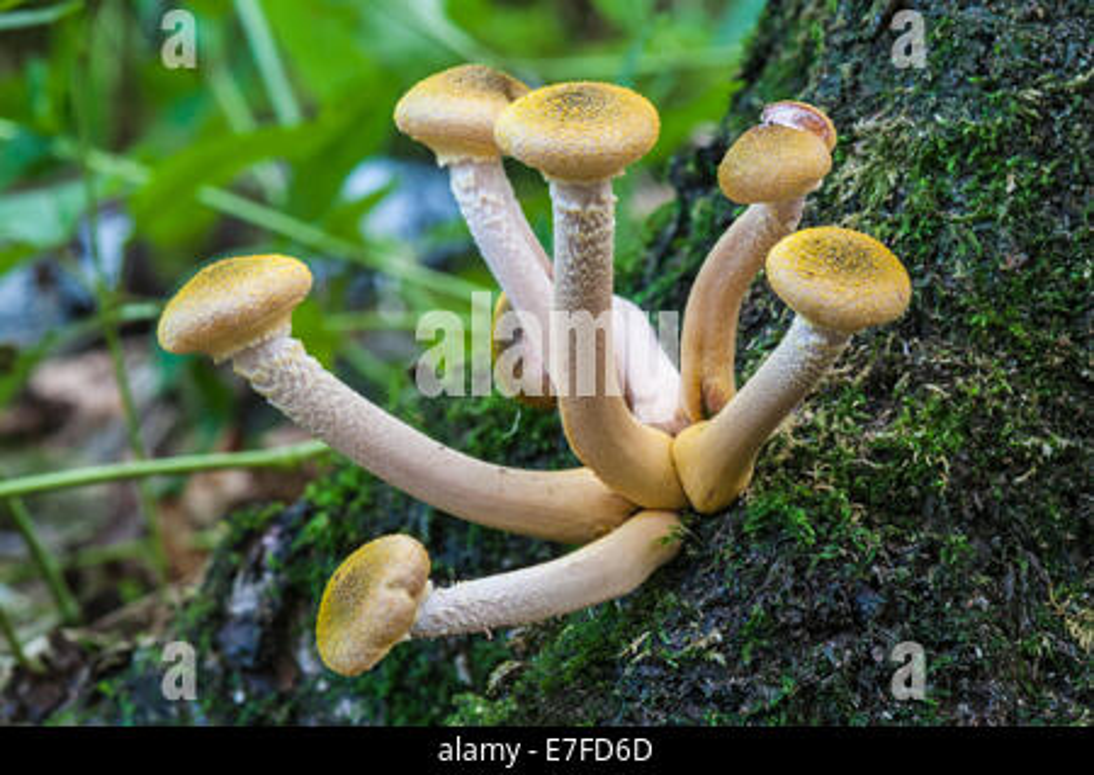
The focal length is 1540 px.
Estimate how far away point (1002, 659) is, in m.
0.244
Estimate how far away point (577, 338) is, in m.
0.245
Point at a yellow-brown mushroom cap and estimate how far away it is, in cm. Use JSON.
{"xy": [579, 129], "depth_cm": 22.0}
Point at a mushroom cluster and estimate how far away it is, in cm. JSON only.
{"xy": [589, 387], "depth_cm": 24.8}
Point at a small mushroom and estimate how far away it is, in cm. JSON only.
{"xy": [363, 426], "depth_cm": 25.7}
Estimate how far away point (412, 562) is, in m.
0.242
